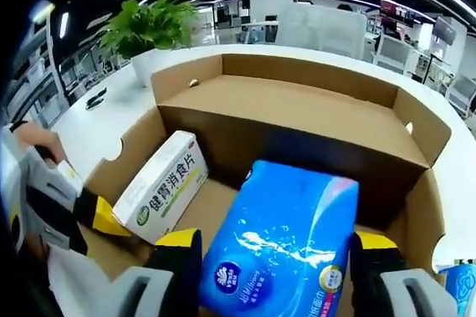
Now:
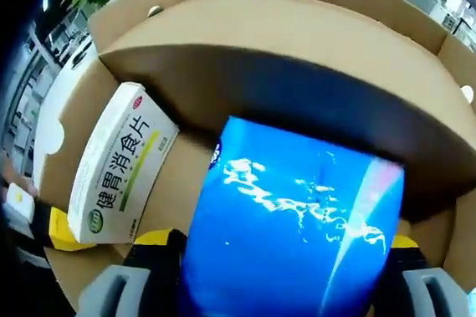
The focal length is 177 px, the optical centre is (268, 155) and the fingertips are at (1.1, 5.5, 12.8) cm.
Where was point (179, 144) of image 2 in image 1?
[208, 182]
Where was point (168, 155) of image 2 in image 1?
[201, 188]
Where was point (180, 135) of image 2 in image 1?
[209, 177]
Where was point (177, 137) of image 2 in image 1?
[208, 177]
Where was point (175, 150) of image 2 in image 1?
[205, 185]
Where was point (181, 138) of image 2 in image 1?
[211, 178]
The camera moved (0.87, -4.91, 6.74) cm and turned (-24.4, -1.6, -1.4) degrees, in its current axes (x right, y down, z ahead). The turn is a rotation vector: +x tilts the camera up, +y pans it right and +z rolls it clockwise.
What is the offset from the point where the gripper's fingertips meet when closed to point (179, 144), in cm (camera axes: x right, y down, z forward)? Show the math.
In image 1: (208, 182)
Lens distortion: too large to triangulate
Estimated depth ≈ 13.9 cm
Right of the camera ≈ -7.7 cm
Down from the camera ≈ -1.0 cm
From the fingertips = (right, down, depth) − fingertips = (-7.7, -1.0, 13.9) − (1.1, 5.5, 12.8) = (-8.8, -6.5, 1.1) cm
If I closed now, would that point be between the fingertips? no
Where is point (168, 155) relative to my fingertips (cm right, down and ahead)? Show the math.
In image 1: (201, 188)
Lens distortion: large, but it mostly cancels out here
With the camera's turn undone = (201, 188) rotated by (24.4, 1.6, 1.4) degrees = (206, 110)
Disparity in y = 110 − 155 = -45 px
Pixels from centre = 110 − 155 = -45 px
Depth = (focal length × move down − pixels from centre × move ahead) ÷ disparity = (177 × (-4.91) − (-45) × 6.74) ÷ (-45) = (-869.07 − (-303.3)) ÷ (-45) = -565.77 ÷ (-45) = 12.6 cm
Right of the camera ≈ -8.1 cm
Down from the camera ≈ 0.0 cm
From the fingertips = (right, down, depth) − fingertips = (-8.1, 0.0, 12.6) − (1.1, 5.5, 12.8) = (-9.2, -5.5, -0.2) cm
If I closed now, would that point be between the fingertips? no
